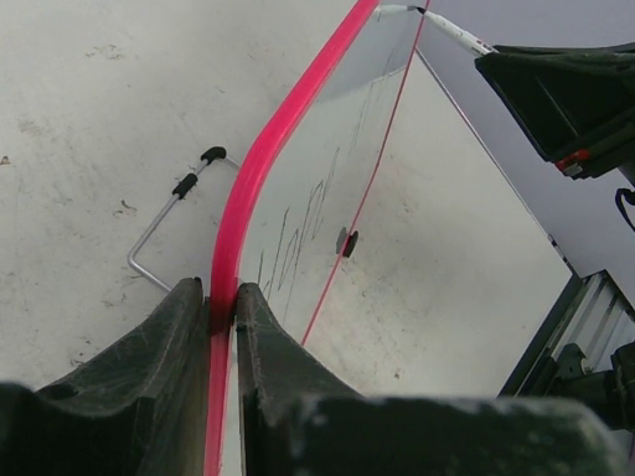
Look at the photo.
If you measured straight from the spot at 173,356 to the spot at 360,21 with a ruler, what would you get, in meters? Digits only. 0.138
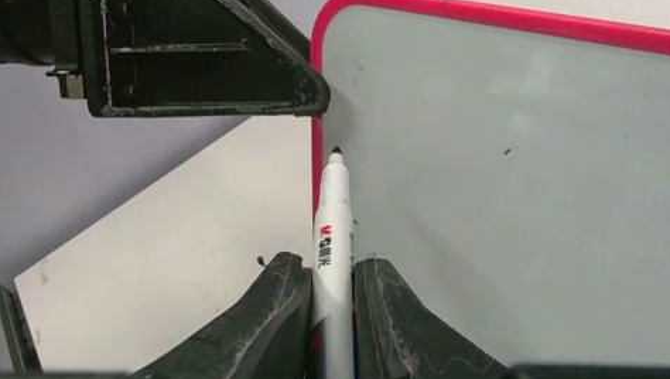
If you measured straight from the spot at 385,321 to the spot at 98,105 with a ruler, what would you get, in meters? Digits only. 0.168
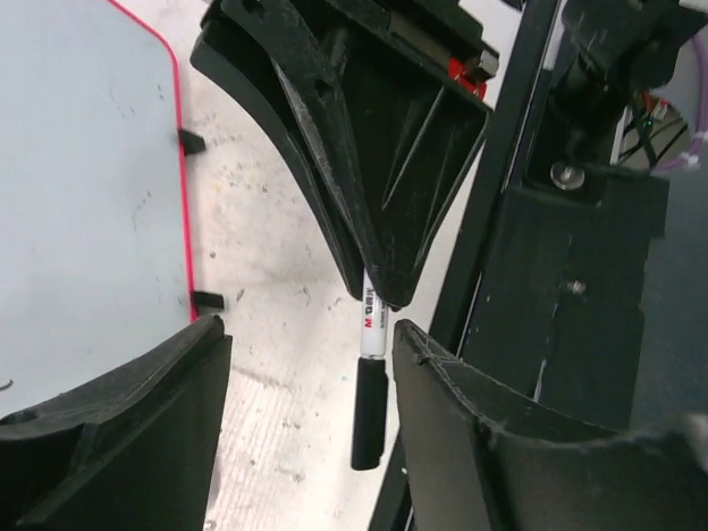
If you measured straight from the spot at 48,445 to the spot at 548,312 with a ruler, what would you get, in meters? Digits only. 0.409
